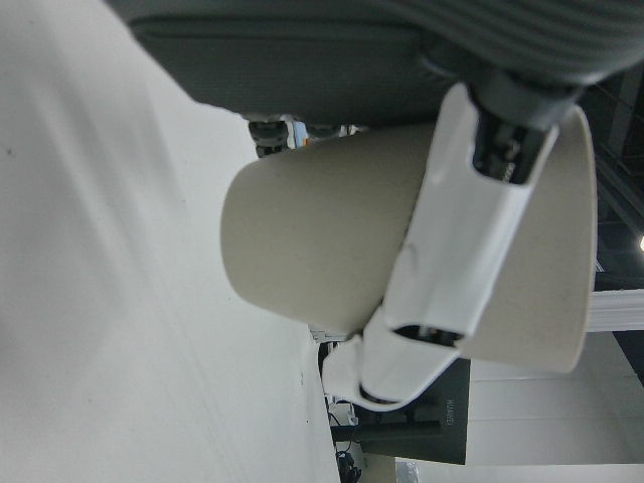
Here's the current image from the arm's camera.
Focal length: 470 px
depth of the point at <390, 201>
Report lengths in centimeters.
About 11 cm.
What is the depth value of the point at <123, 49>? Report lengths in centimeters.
About 26 cm.
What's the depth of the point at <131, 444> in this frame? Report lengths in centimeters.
About 25 cm.
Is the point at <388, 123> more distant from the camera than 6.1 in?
No.
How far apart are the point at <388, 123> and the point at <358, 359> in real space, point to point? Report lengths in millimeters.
About 55 mm.
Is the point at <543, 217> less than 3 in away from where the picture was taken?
No.
